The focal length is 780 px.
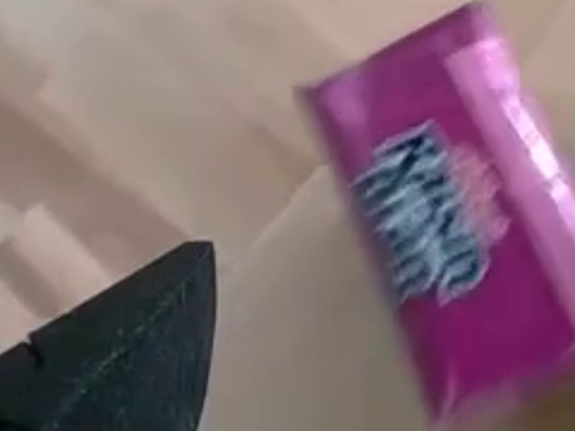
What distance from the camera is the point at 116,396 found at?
0.240 ft

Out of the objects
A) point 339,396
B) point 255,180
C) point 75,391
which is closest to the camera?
point 75,391

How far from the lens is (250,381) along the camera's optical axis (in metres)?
0.26

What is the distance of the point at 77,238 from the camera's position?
443 millimetres

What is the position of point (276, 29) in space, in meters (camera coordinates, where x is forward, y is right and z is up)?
(0.442, -0.006, 0.107)

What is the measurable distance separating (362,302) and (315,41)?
0.22 meters

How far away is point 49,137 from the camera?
45.7 cm

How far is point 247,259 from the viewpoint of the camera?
0.27 meters

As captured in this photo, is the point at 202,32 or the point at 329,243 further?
the point at 202,32

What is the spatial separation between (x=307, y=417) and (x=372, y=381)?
0.02m

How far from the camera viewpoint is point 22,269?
0.45 metres

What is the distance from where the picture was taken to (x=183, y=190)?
1.433ft

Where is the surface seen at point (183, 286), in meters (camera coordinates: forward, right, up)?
(0.089, -0.011, -0.008)

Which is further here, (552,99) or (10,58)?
(10,58)

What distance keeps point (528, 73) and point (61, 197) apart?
0.937 feet

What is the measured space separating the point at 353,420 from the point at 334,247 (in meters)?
0.06

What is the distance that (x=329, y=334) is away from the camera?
0.26 metres
